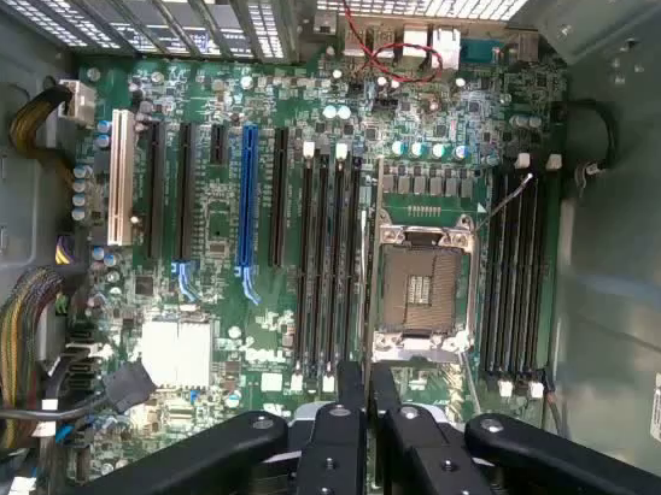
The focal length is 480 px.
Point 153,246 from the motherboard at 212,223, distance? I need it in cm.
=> 3.9cm
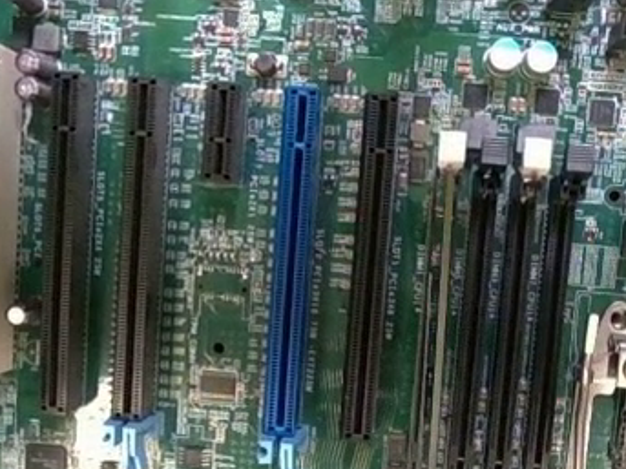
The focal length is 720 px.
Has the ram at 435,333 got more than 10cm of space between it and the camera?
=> Yes
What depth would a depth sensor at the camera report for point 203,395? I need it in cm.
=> 19.5cm
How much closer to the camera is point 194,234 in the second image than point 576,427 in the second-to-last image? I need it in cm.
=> 9.6cm
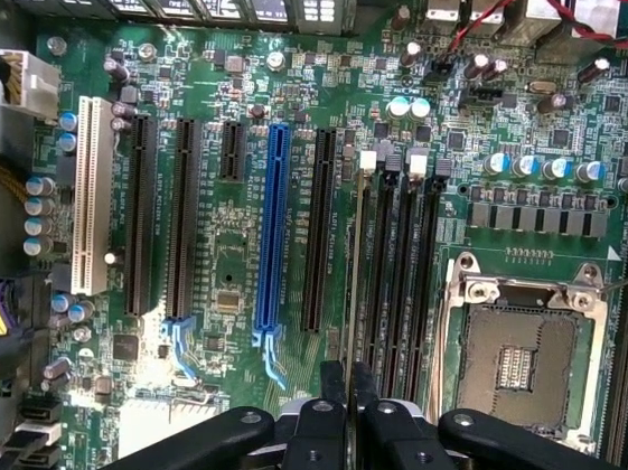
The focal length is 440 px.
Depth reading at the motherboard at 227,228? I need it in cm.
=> 20.0cm
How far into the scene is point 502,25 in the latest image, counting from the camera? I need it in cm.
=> 18.7cm
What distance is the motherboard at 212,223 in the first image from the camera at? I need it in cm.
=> 30.9cm
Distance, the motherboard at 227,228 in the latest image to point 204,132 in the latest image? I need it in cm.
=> 4.4cm
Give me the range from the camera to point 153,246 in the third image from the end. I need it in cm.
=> 30.0cm
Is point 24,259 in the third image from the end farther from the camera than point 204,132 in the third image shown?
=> Yes
